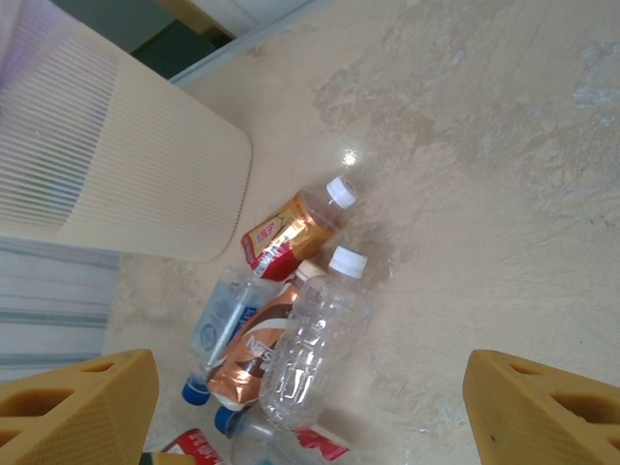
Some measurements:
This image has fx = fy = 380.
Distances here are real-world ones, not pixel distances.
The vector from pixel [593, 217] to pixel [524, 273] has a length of 60 mm.
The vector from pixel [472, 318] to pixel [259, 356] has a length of 196 mm.
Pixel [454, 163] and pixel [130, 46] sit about 3621 mm from each other.
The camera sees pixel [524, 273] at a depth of 286 mm.
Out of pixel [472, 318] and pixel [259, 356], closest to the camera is pixel [472, 318].
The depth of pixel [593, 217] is 267 mm.
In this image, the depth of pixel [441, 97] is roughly 366 mm.
